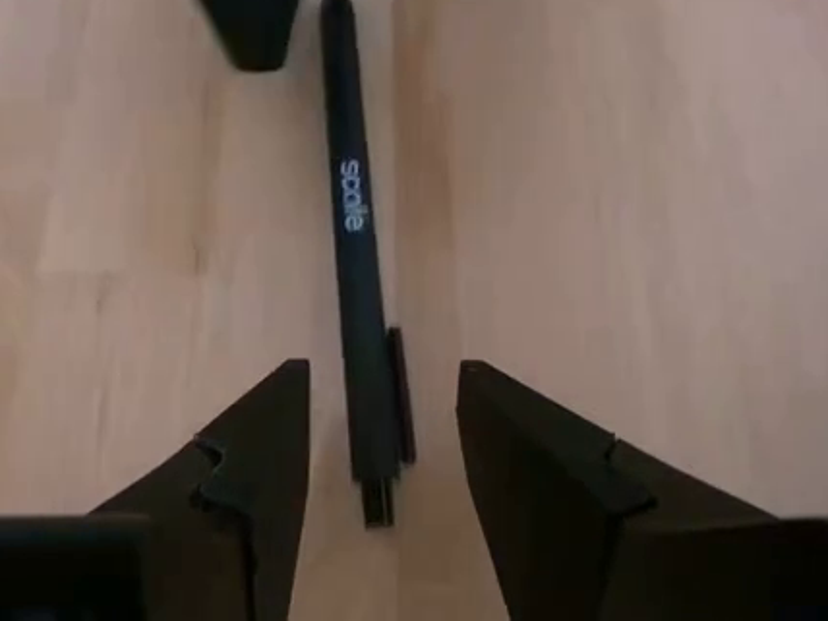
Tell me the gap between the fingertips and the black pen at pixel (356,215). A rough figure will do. about 5 cm
